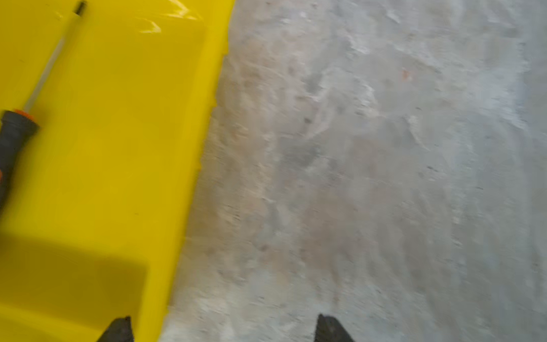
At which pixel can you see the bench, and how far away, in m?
(438,131), 0.271 m

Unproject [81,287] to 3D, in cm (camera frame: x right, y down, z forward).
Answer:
(-13.0, 7.2, 22.3)

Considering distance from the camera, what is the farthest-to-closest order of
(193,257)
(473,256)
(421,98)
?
(421,98) → (473,256) → (193,257)

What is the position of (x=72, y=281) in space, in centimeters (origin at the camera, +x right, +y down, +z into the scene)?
(-13.6, 6.9, 22.3)

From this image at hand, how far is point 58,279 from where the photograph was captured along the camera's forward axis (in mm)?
221

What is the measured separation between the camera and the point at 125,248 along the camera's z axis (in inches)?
9.16

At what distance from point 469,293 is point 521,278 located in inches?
1.43

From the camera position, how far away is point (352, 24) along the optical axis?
28.5cm

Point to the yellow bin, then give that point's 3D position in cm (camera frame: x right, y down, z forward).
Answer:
[112, 131], at (-12.4, -2.8, 24.4)

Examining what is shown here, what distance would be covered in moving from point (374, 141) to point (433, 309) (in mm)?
108

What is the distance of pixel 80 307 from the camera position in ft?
0.724

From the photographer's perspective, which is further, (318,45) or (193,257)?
(318,45)

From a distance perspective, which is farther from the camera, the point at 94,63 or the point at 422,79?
the point at 422,79

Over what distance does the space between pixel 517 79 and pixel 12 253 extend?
15.44 inches

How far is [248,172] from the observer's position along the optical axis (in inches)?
9.83

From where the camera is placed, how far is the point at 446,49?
0.288 metres

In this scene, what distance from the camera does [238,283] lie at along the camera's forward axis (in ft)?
0.771

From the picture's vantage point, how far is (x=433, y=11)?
11.61 inches

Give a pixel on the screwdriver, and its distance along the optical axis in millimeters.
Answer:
(7, 136), 211 millimeters

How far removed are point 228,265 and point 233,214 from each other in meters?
0.032
